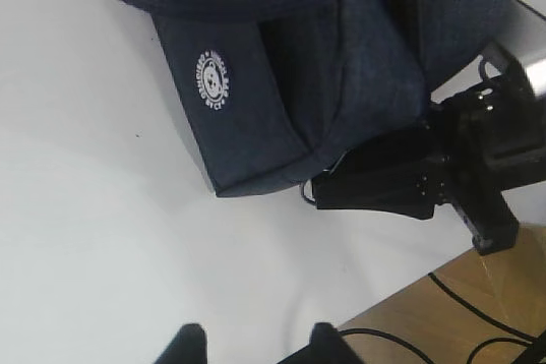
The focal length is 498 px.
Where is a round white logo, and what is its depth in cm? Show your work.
Pixel: (214, 80)
Edge pixels: (212, 50), (212, 109)
Span in pixels = 109 − 50 = 59 px
Actual span ≈ 3.5 cm
Distance from the camera = focal length × actual span ÷ span in pixels = 498 × 3.5 ÷ 59 = 29.5 cm
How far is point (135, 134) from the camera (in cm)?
33.4
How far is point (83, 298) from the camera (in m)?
0.31
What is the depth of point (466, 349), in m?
1.21
